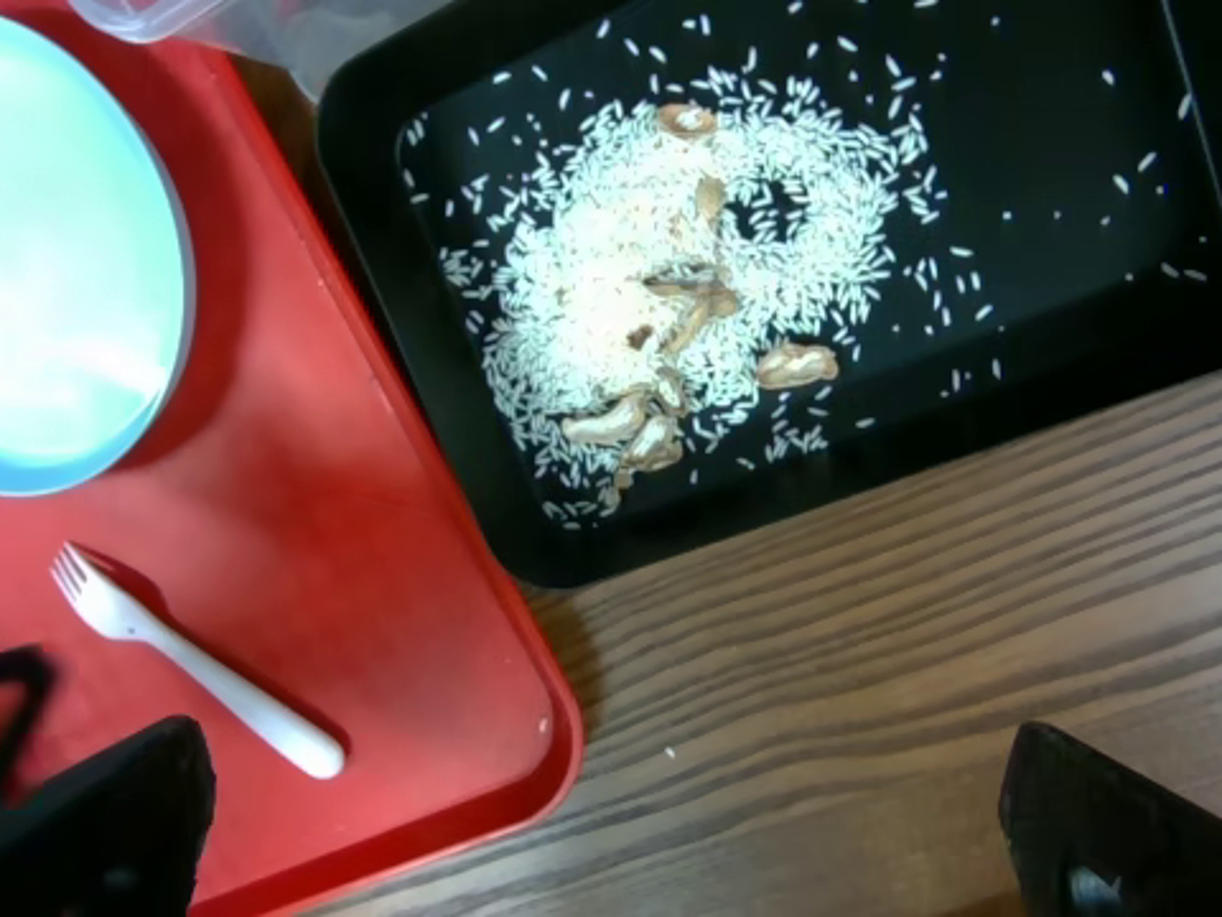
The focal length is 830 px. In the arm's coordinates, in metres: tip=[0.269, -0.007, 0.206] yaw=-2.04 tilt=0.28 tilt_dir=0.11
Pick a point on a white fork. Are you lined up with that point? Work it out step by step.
White fork: at (113, 612)
Spot straight below the gripper: (700, 440)
Gap right in the image ≈ -0.254 m
Gap up in the image ≈ -0.086 m
Image right, in the arm's axes = (cos(yaw), sin(yaw)) = (cos(-2.04), sin(-2.04)) = (-0.452, -0.892)
Image up, in the arm's axes = (-sin(yaw), cos(yaw)) = (0.892, -0.452)
Move = gap right × image right + gap up × image up = -0.254 × (-0.452, -0.892) + (-0.086) × (0.892, -0.452) = (0.038, 0.265) m
Goal = tip + move = (0.269, -0.007) + (0.038, 0.265) = (0.307, 0.258) m
Length of the move = √(0.038² + 0.265²) = 0.268 m
Lined up (within 0.02 m)? 0.268 ≥ 0.02, so no
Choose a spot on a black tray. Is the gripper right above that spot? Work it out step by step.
Black tray: at (1098, 334)
Spot straight below the gripper: (700, 440)
Gap right in the image ≈ 0.130 m
Gap up in the image ≈ 0.041 m
Image right, in the arm's axes = (cos(yaw), sin(yaw)) = (cos(-2.04), sin(-2.04)) = (-0.452, -0.892)
Image up, in the arm's axes = (-sin(yaw), cos(yaw)) = (0.892, -0.452)
Move = gap right × image right + gap up × image up = 0.130 × (-0.452, -0.892) + 0.041 × (0.892, -0.452) = (-0.022, -0.134) m
Goal = tip + move = (0.269, -0.007) + (-0.022, -0.134) = (0.247, -0.141) m
Length of the move = √((-0.022)² + (-0.134)²) = 0.136 m
Lined up (within 0.02 m)? 0.136 ≥ 0.02, so no
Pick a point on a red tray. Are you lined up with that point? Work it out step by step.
Red tray: at (283, 508)
Spot straight below the gripper: (700, 440)
Gap right in the image ≈ -0.170 m
Gap up in the image ≈ -0.036 m
Image right, in the arm's axes = (cos(yaw), sin(yaw)) = (cos(-2.04), sin(-2.04)) = (-0.452, -0.892)
Image up, in the arm's axes = (-sin(yaw), cos(yaw)) = (0.892, -0.452)
Move = gap right × image right + gap up × image up = -0.170 × (-0.452, -0.892) + (-0.036) × (0.892, -0.452) = (0.045, 0.168) m
Goal = tip + move = (0.269, -0.007) + (0.045, 0.168) = (0.314, 0.161) m
Length of the move = √(0.045² + 0.168²) = 0.174 m
Lined up (within 0.02 m)? 0.174 ≥ 0.02, so no
